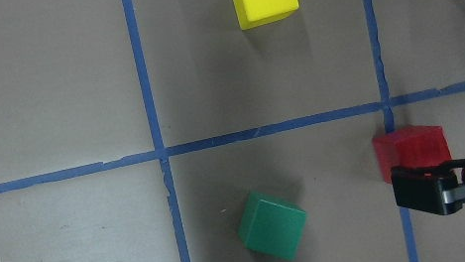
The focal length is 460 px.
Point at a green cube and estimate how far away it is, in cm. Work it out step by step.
Position in the image: (272, 227)
Opposite edges: (264, 252), (279, 199)
Apparent size = sqrt((279 - 264)**2 + (252 - 199)**2) = 55 px
True size ~ 5.3 cm
Distance = focal length * true size / apparent size = 460 * 5.3 / 55 = 44.3 cm
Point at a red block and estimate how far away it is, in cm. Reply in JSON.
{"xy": [414, 147], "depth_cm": 43.6}
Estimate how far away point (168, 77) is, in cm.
48.0
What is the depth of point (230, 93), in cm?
48.1
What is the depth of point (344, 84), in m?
0.481
